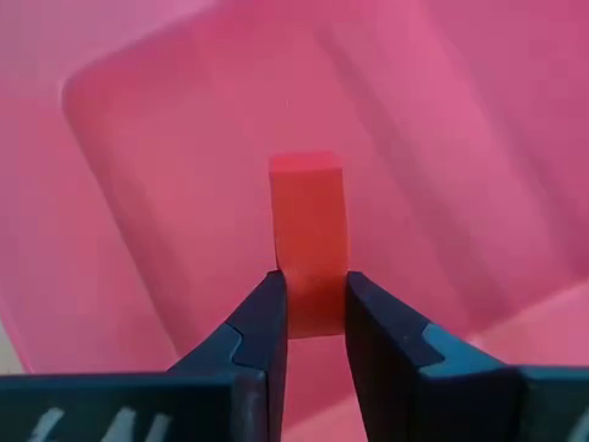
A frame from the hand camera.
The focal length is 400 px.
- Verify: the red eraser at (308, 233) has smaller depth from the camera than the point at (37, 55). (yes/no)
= Yes
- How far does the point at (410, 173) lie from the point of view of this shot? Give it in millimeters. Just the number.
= 164
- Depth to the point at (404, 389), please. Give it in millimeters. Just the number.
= 67
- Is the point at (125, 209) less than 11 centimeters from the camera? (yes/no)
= No
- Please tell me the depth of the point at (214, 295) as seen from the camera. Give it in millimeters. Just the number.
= 159
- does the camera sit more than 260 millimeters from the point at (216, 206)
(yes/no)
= No
